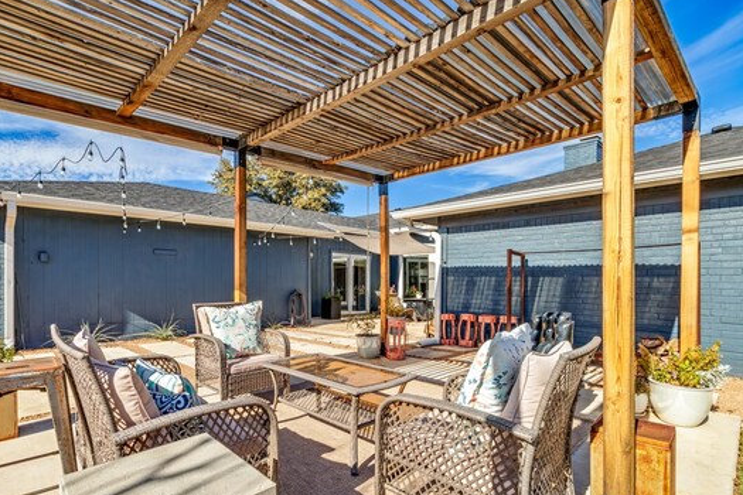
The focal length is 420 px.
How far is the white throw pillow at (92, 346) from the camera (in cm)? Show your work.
Opposite edges: (83, 325), (106, 364)
True size ≈ 25.9 cm
Apparent size = √((106 − 83)² + (364 − 325)²) = 45 px
Depth = focal length × true size / apparent size = 420 × 25.9 / 45 = 241.7 cm
